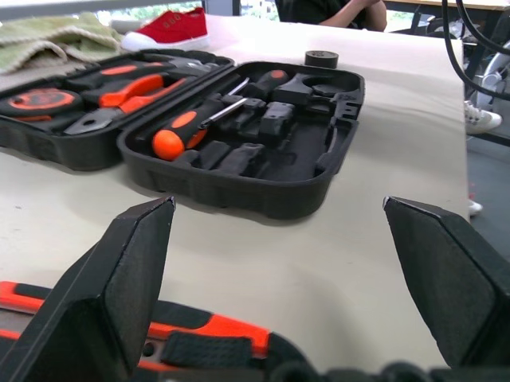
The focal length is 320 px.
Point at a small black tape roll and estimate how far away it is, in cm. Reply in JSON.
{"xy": [323, 59], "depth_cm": 43.8}
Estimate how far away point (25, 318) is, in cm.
11.5
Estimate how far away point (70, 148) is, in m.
0.207
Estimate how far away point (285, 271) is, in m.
0.146
